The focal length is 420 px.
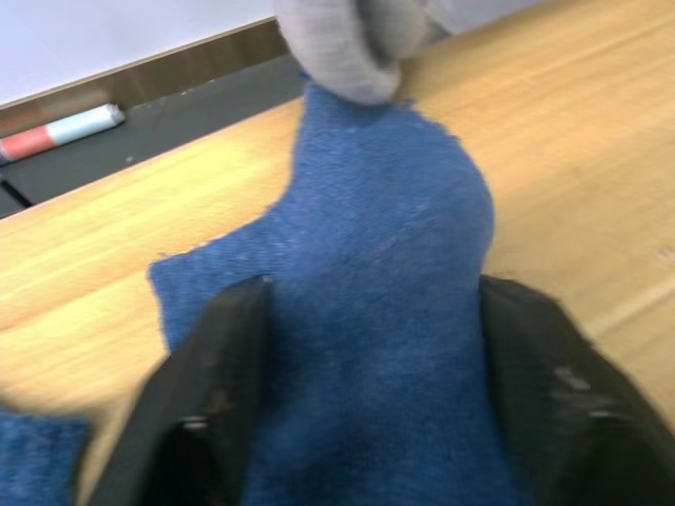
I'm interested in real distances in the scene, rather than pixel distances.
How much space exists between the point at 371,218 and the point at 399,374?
0.113 feet

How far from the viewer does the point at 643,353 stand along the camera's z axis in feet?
0.328

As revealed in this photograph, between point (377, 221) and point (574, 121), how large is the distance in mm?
93

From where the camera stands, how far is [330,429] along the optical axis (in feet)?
0.262

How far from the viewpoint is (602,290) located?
0.107 meters

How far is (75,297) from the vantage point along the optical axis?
120mm

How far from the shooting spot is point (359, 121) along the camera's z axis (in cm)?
11.2

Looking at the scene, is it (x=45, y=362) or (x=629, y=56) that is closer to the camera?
(x=45, y=362)

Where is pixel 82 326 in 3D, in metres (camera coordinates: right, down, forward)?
(-0.070, 0.021, 0.115)

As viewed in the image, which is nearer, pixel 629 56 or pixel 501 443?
pixel 501 443

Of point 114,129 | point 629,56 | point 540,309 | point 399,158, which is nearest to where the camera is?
point 540,309

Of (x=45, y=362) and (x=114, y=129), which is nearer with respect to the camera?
(x=45, y=362)

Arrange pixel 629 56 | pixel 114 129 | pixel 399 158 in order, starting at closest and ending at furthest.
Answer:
pixel 399 158 → pixel 629 56 → pixel 114 129

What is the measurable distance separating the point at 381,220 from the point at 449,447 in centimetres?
4.8

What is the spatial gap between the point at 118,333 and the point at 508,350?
0.100m

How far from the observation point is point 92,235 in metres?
0.130

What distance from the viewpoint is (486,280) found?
8.3cm

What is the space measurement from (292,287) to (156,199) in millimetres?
73

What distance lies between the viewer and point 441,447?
0.077 metres

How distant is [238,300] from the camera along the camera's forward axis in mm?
75

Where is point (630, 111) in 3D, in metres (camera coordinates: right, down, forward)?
(0.103, -0.048, 0.139)

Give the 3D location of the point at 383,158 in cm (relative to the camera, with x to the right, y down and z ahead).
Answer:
(1.3, -2.3, 10.4)

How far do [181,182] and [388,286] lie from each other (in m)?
0.087
